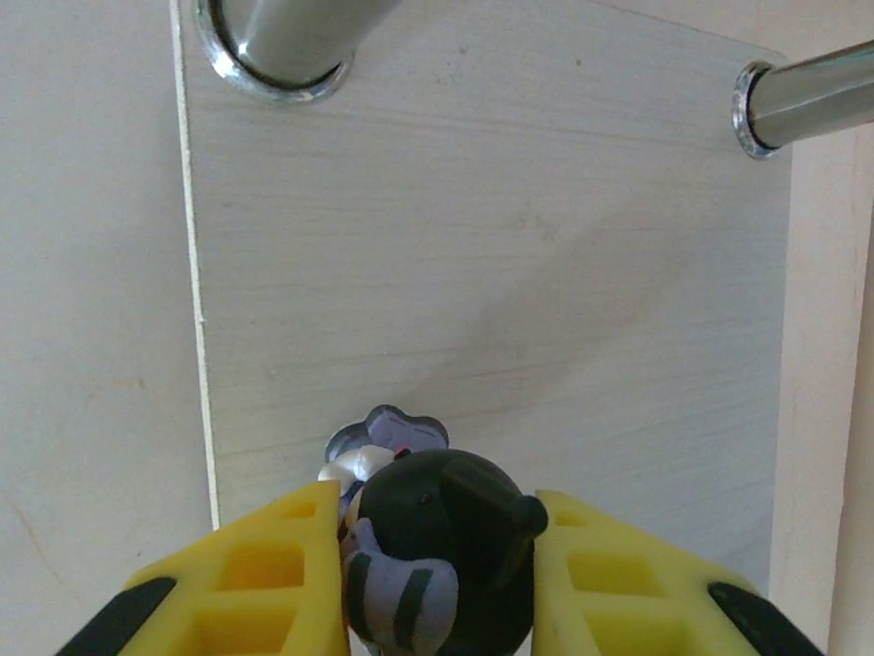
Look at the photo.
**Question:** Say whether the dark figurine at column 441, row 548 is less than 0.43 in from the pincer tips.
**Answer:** no

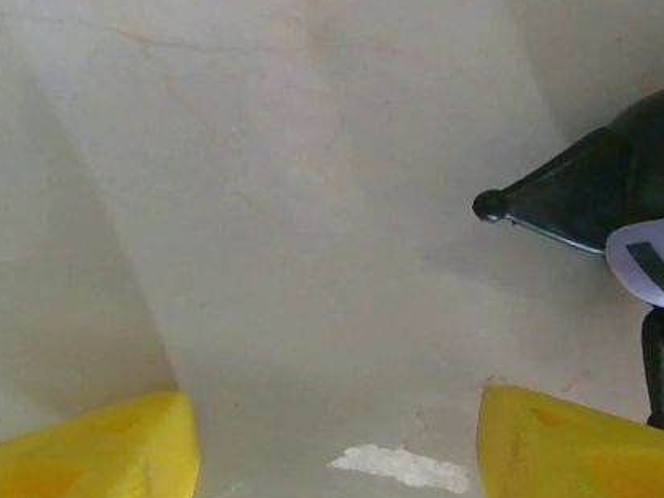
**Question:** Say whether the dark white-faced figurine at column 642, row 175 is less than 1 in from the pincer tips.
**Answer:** no

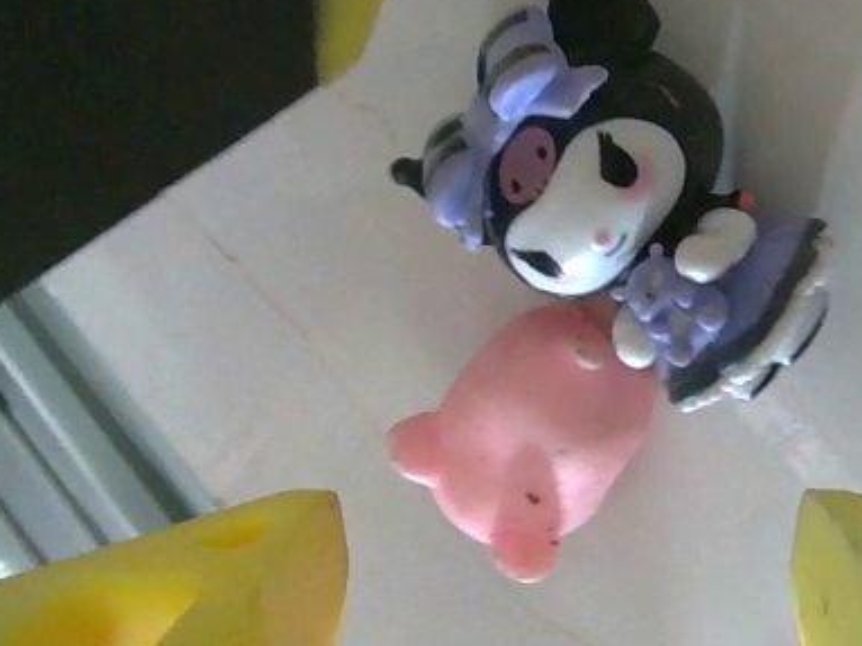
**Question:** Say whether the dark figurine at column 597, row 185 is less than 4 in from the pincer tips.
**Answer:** yes

